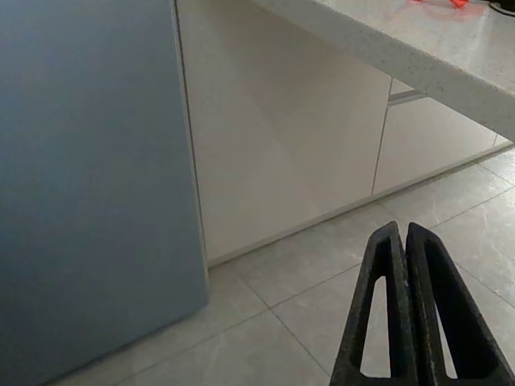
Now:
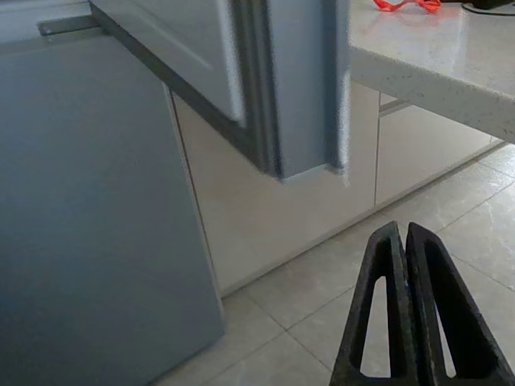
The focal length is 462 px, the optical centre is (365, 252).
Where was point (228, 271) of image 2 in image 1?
[217, 243]
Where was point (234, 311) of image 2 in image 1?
[219, 283]
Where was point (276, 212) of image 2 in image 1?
[273, 189]
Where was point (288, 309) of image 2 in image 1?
[274, 287]
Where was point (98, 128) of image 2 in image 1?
[103, 80]
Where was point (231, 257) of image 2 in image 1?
[222, 228]
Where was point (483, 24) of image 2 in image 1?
[509, 26]
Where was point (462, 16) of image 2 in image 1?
[488, 14]
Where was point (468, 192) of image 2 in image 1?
[465, 192]
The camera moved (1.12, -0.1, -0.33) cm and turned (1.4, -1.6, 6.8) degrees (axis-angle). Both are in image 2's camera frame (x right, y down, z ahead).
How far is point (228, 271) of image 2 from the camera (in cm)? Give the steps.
Same point in image 1: (217, 243)
Lens distortion: small
With the camera's turn undone = (217, 243) rotated by (-1.4, 1.6, -6.8) degrees = (232, 271)
Parallax in x = 232 − 228 = 4 px, too small to triangulate
Depth by eye ≈ 117.4 cm
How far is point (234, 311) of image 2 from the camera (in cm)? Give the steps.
Same point in image 1: (219, 283)
Lens distortion: small
With the camera's turn undone = (219, 283) rotated by (-1.4, 1.6, -6.8) degrees = (238, 310)
Parallax in x = 238 − 234 = 4 px, too small to triangulate
Depth by eye ≈ 123.0 cm
